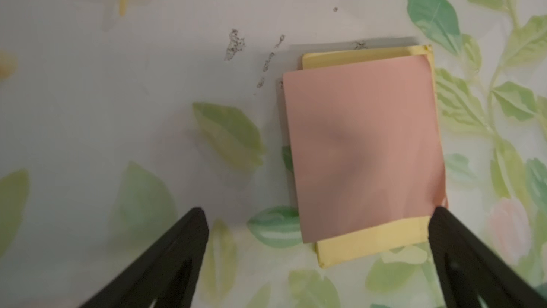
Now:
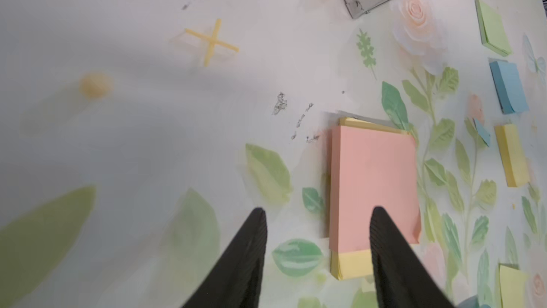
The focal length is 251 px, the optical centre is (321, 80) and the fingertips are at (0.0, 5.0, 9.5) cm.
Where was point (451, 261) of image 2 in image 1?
[543, 222]
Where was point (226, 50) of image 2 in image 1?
out of view
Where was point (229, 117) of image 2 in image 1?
[167, 74]
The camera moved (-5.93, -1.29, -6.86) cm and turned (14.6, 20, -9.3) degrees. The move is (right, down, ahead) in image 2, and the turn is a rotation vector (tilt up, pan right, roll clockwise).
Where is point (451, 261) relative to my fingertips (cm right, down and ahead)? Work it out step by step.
Same point in image 1: (543, 222)
Lens distortion: small, but non-square pixels can throw off triangulation
Depth by eye: about 24.5 cm
Right of the camera: about 12.8 cm
Down from the camera: about 16.6 cm
Offset = (right, down, depth) - fingertips = (12.8, 16.6, 24.5) - (0.0, 5.0, 9.5) = (12.8, 11.6, 15.0) cm
Would the fingertips close on that exact spot? no
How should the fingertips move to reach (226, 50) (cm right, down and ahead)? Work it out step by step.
Same point in image 1: out of view, so can't triangulate
Depth by eye: about 16.8 cm
Right of the camera = (x - centre x) * depth / focal length = (226 - 321) * 16.8 / 251 = -6.4 cm
Down from the camera = (y - centre y) * depth / focal length = (50 - 80) * 16.8 / 251 = -2.0 cm
Offset = (right, down, depth) - fingertips = (-6.4, -2.0, 16.8) - (0.0, 5.0, 9.5) = (-6.4, -7.0, 7.3) cm
Would the fingertips close on that exact spot? no
